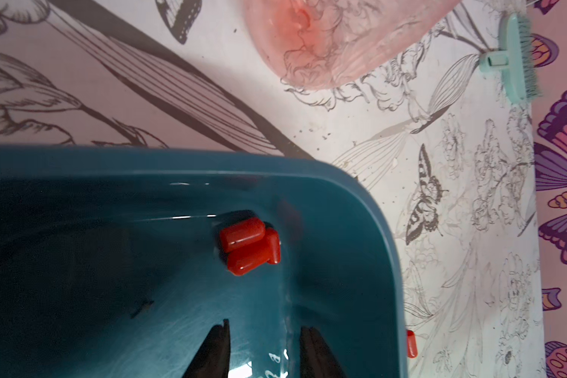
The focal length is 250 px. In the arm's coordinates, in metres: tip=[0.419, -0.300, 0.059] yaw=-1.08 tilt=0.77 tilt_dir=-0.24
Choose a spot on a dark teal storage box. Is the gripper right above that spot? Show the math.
Dark teal storage box: pixel (61, 234)
Spot straight below the gripper: (225, 311)
Gap right in the picture ≈ -0.066 m
Gap up in the picture ≈ 0.038 m
Picture right, in the arm's axes = (cos(yaw), sin(yaw)) = (cos(-1.08), sin(-1.08)) = (0.471, -0.882)
Picture up, in the arm's axes = (-sin(yaw), cos(yaw)) = (0.882, 0.471)
Move = gap right × picture right + gap up × picture up = -0.066 × (0.471, -0.882) + 0.038 × (0.882, 0.471) = (0.002, 0.076) m
New position = tip + move = (0.419, -0.300) + (0.002, 0.076) = (0.421, -0.224) m
Distance to move = √(0.002² + 0.076²) = 0.076 m
Lined up (within 0.02 m)? 0.076 ≥ 0.02, so no
